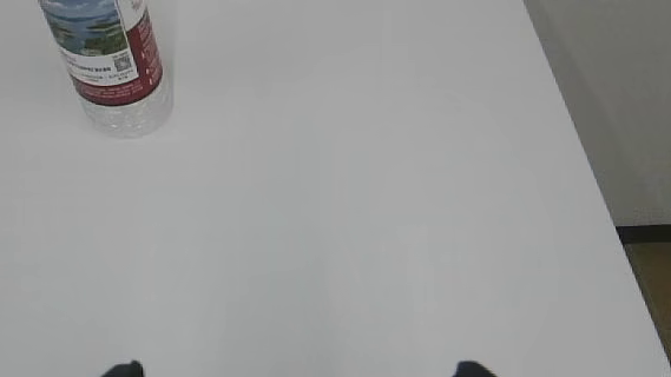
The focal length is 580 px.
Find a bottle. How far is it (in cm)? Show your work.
Pixel: (106, 41)
Endpoints: (70, 73), (157, 48)
Apparent size = √((157 − 70)² + (73 − 48)²) = 91 px
True size ≈ 5.8 cm
Distance = focal length × true size ÷ apparent size = 580 × 5.8 ÷ 91 = 37.0 cm
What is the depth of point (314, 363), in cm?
34.1
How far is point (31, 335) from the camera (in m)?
0.348
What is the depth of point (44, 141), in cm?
42.1
